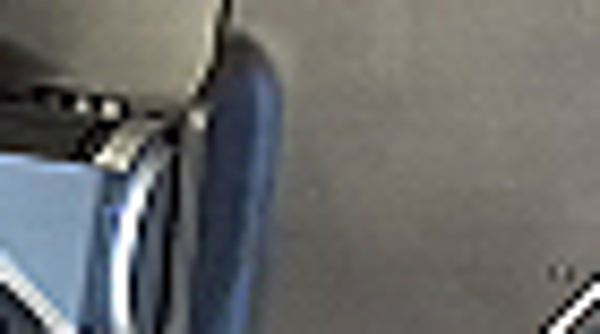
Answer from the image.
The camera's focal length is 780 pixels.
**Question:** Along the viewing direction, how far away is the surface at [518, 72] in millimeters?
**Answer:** 387 mm.

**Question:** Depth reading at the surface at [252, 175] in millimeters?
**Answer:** 393 mm.

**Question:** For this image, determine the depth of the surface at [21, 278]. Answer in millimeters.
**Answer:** 314 mm.

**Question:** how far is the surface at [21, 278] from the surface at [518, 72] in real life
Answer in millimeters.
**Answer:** 250 mm.

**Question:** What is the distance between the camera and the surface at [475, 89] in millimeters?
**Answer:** 390 mm.

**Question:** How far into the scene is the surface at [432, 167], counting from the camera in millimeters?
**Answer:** 390 mm.

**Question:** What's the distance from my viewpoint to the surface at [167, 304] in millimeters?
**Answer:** 380 mm.

